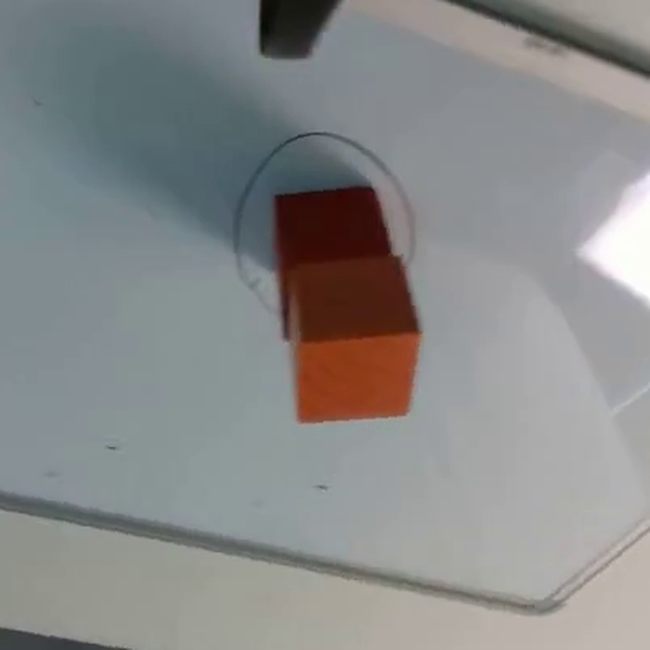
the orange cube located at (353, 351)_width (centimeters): 5.0
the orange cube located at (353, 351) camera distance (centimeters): 39.8
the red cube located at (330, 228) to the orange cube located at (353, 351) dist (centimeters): 7.1
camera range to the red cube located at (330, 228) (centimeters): 44.7
